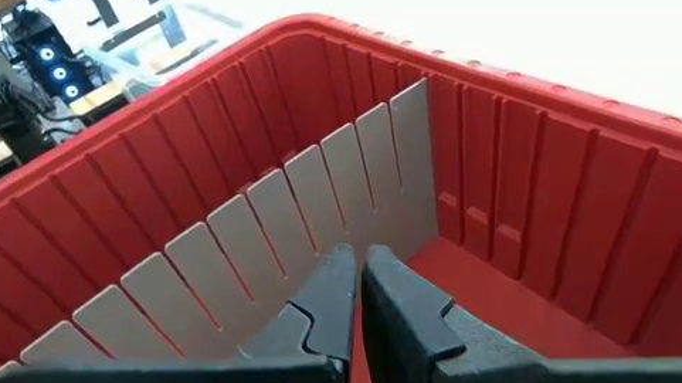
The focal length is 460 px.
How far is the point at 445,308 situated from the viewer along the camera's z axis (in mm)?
74

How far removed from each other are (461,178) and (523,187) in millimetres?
62

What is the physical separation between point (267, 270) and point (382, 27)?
0.54m

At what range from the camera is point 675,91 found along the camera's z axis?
51.9 cm

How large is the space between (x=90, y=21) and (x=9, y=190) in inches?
136.70

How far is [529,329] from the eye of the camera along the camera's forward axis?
39.6cm

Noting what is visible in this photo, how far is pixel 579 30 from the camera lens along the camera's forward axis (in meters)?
0.64

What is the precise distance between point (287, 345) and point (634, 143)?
268 millimetres

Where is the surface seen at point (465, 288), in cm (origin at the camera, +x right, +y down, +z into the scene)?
(11.5, 9.0, 43.6)

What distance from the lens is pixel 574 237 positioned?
33.8cm

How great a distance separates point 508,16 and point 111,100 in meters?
0.68

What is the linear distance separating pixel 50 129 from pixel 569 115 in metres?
0.77

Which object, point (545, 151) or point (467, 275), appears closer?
point (545, 151)

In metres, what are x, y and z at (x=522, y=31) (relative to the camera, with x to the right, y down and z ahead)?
(0.259, -0.228, 0.670)

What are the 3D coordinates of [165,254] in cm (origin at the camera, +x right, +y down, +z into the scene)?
(-11.1, 4.0, 28.5)

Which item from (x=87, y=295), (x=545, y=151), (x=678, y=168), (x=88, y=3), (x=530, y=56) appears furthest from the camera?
(x=88, y=3)

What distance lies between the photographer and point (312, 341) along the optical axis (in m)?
0.06

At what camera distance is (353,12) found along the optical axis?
2.723 ft

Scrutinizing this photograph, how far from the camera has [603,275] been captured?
0.34 meters

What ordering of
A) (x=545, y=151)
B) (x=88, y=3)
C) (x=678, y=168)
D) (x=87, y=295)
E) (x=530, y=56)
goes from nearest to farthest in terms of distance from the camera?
(x=678, y=168) → (x=545, y=151) → (x=87, y=295) → (x=530, y=56) → (x=88, y=3)

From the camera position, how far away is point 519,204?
365 millimetres

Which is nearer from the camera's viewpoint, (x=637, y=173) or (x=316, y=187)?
(x=637, y=173)

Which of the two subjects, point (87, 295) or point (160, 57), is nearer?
point (87, 295)
